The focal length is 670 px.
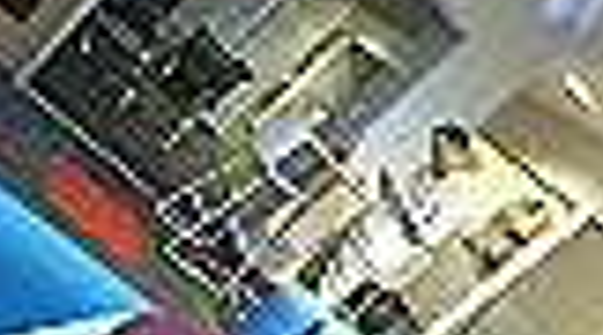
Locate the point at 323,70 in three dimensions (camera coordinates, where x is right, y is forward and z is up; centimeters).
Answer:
(13.4, 457.7, 62.9)

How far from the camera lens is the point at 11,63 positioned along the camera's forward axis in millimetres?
3671

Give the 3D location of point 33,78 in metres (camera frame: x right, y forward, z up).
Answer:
(-1.547, 3.789, 0.520)

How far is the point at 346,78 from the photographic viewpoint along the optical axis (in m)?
4.573

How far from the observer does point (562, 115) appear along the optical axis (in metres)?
5.009

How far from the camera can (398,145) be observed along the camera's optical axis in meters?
4.639

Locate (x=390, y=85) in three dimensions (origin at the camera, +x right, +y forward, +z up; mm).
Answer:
(567, 4548, 521)

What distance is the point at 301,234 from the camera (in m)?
4.065

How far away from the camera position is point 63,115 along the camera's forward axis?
377.0 cm

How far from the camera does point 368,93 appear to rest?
454.1 centimetres

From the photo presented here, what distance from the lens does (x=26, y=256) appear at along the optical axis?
969 millimetres

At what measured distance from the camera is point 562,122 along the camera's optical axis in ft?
16.332
